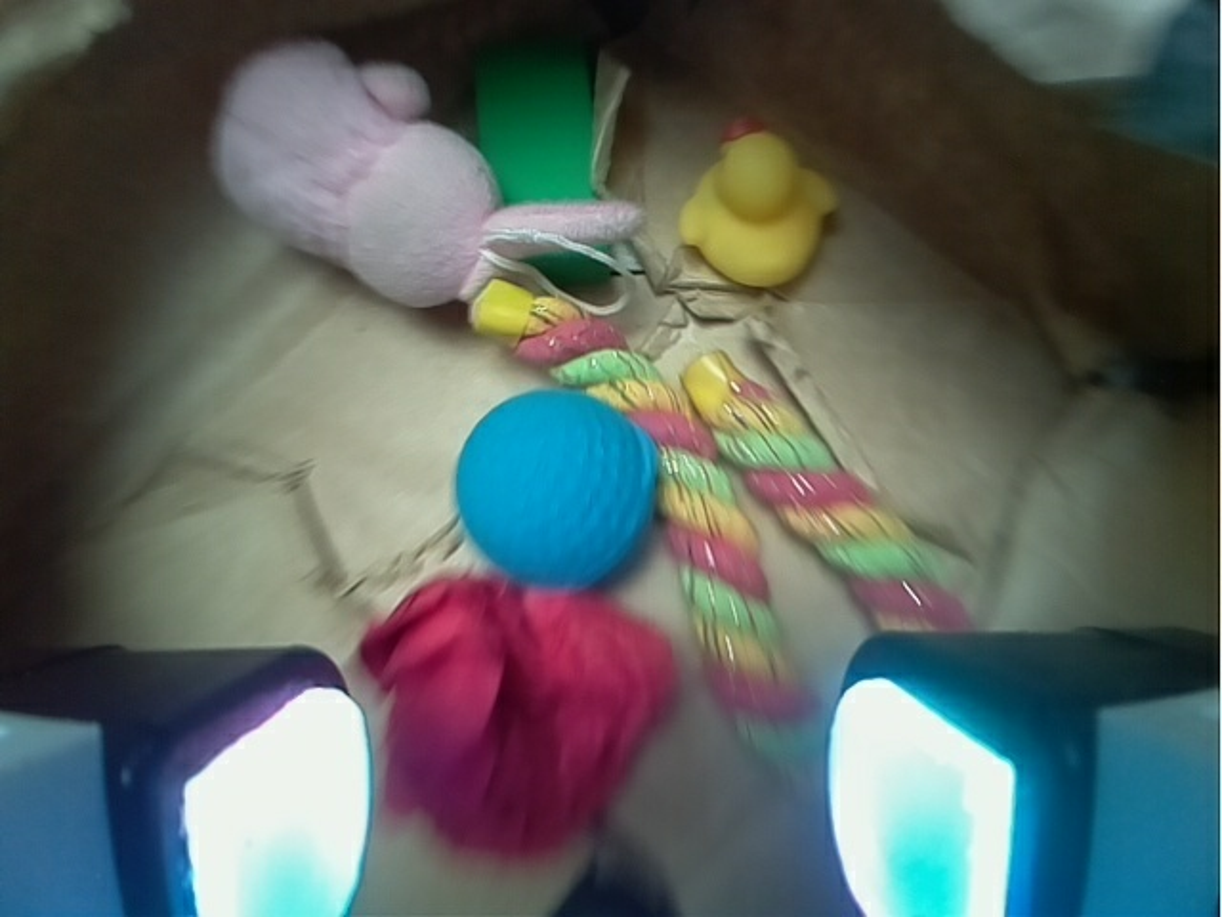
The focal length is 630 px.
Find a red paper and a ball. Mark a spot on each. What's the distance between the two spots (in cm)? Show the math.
Red paper: at (520, 707), depth ≈ 10.9 cm
Ball: at (558, 488), depth ≈ 12.0 cm
Offset in the image plane ≈ 3.9 cm
Depth offset = 12.0 − 10.9 = 1.1 cm
Straight-line distance = √(offset in the image plane² + depth offset²) = √(3.9² + 1.1²) = 4.1 cm
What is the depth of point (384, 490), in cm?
15.5
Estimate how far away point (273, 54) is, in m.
0.125
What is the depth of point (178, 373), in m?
0.161
